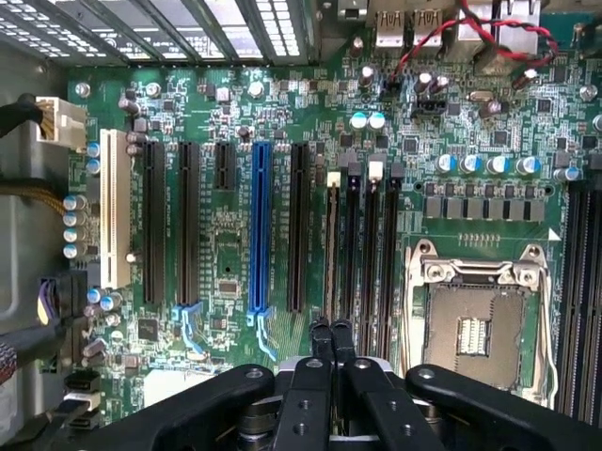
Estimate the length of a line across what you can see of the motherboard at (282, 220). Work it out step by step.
Real size: about 26.8 cm
Opposite edges: (67, 229), (567, 210)
Size in pixels = sqrt((567 - 67)^2 + (229 - 210)^2) = 500 px
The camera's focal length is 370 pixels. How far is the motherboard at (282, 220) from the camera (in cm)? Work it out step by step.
Distance = focal length * real size / size in pixels = 370 * 26.8 / 500 = 19.8 cm
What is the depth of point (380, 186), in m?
0.195
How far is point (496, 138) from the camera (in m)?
0.190
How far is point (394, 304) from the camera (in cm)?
19.9
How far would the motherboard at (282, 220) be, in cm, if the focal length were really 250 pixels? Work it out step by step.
Distance = focal length * real size / size in pixels = 250 * 26.8 / 500 = 13.4 cm
